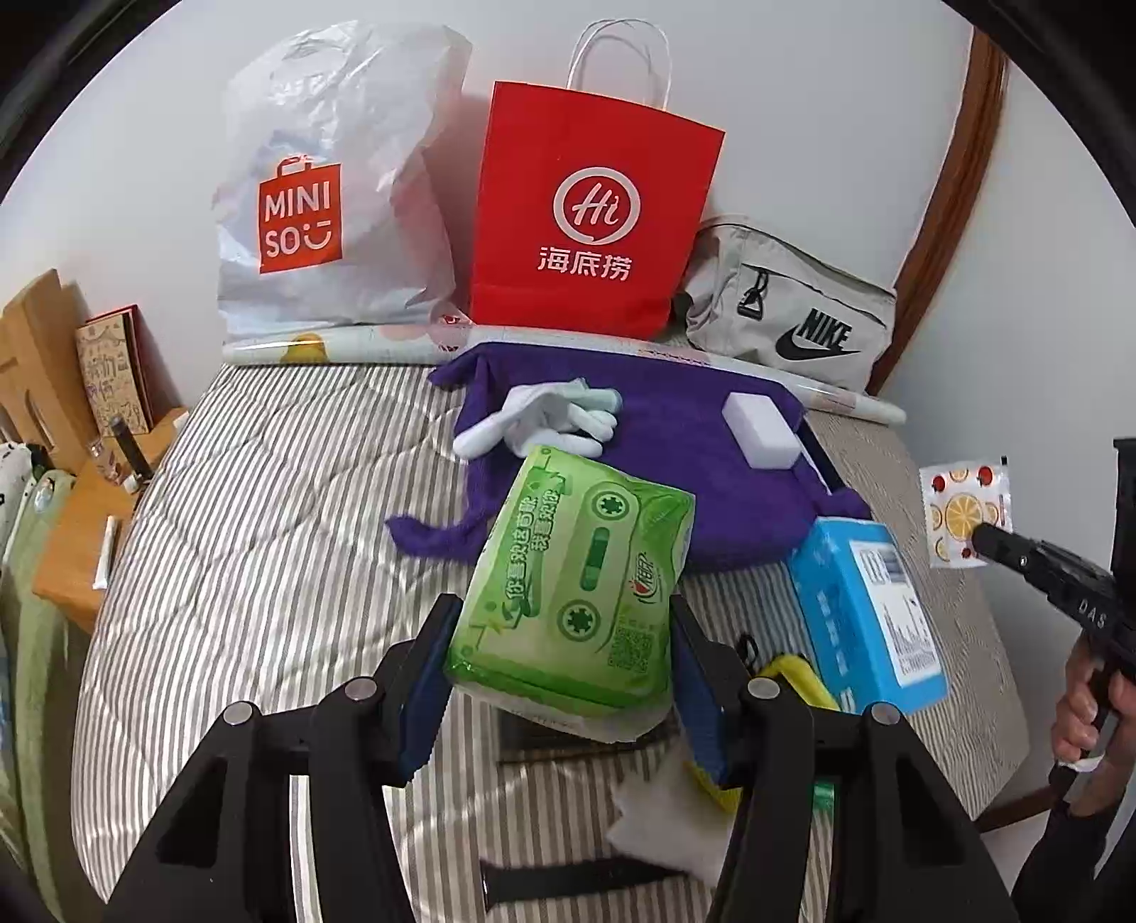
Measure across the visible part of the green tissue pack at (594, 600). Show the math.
True span ~ 5.1 cm
Edge pixels: (477, 562), (668, 624)
Span in pixels = sqrt((668 - 477)**2 + (624 - 562)**2) = 201 px
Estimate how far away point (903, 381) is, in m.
0.607
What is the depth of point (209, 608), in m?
0.207
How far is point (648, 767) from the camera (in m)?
0.206
